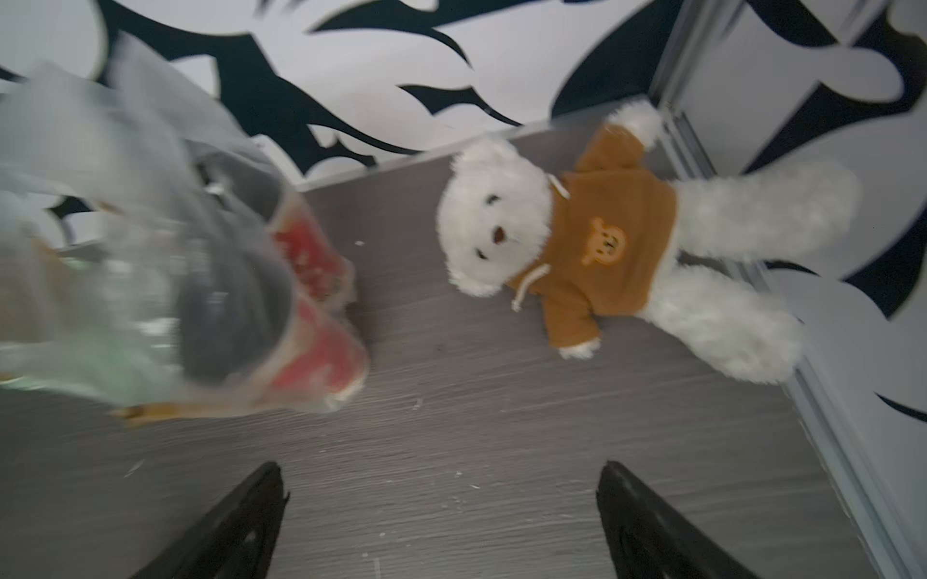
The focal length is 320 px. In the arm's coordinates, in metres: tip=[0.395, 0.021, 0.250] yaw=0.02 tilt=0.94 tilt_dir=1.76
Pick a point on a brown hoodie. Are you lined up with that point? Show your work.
Brown hoodie: pixel (602, 240)
Spot straight below the gripper: (504, 467)
Error right in the picture: about 0.104 m
Error up in the picture: about 0.170 m
Picture right, in the arm's axes = (cos(yaw), sin(yaw)) = (cos(0.02), sin(0.02)) = (1.000, 0.020)
Picture up, in the arm's axes = (-sin(yaw), cos(yaw)) = (-0.020, 1.000)
Move = error right * picture right + error up * picture up = 0.104 * (1.000, 0.020) + 0.170 * (-0.020, 1.000) = (0.101, 0.172) m
New position = tip + move = (0.395, 0.021) + (0.101, 0.172) = (0.496, 0.193) m
Distance to move = sqrt(0.101^2 + 0.172^2) = 0.199 m
Lined up (within 0.02 m)? 0.199 >= 0.02, so no
